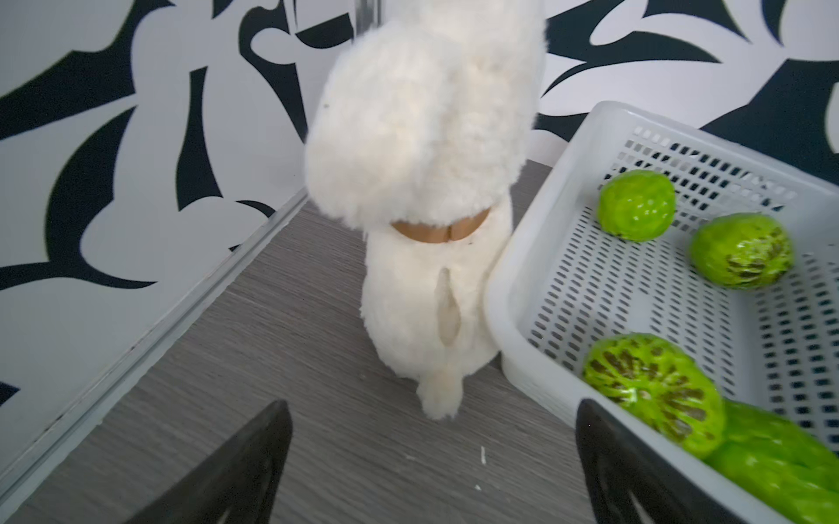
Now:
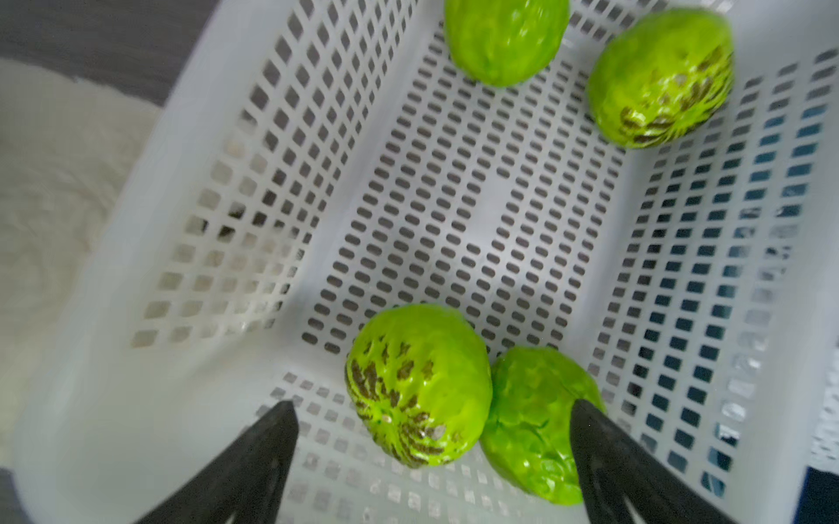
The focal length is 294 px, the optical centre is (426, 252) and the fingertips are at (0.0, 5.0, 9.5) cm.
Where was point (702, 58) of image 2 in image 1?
[771, 231]
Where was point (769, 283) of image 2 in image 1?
out of view
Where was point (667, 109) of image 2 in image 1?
[759, 256]
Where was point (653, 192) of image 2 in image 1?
[766, 319]
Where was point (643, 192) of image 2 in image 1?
[757, 319]
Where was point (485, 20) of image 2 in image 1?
[633, 201]
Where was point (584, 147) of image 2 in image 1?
[696, 287]
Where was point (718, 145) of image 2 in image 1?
[806, 294]
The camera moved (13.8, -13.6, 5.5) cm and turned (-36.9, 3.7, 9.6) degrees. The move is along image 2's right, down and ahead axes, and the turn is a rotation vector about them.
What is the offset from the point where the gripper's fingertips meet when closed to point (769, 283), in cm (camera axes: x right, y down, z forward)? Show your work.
In image 1: out of view, so can't triangulate
Depth ≈ 13.9 cm
Right of the camera = (x - centre x) · depth / focal length = (769 - 426) · 13.9 / 294 = 16.2 cm
Down from the camera = (y - centre y) · depth / focal length = (283 - 252) · 13.9 / 294 = 1.5 cm
From the fingertips = (right, down, depth) - fingertips = (16.2, 1.5, 13.9) - (0.0, 5.0, 9.5) = (16.2, -3.5, 4.4) cm
Is that point where the fingertips would close? no
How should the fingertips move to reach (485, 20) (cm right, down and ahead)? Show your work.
In image 1: (633, 201)
Lens distortion: small
Without the rotation = (633, 201) rotated by (36.9, -3.7, -9.6) degrees = (661, -106)
Shift in x = 661 - 485 = 176 px
Pixels from centre = 661 - 426 = 235 px
Depth = (focal length · move right - pixels from centre · move ahead) / shift = (294 · 13.8 - 235 · 5.5) / 176 = (4057.2 - 1292.5) / 176 = 2764.7 / 176 = 15.7 cm
Right of the camera ≈ 3.2 cm
Down from the camera ≈ -11.7 cm
From the fingertips = (right, down, depth) - fingertips = (3.2, -11.7, 15.7) - (0.0, 5.0, 9.5) = (3.2, -16.7, 6.2) cm
Is that point where the fingertips would close? no
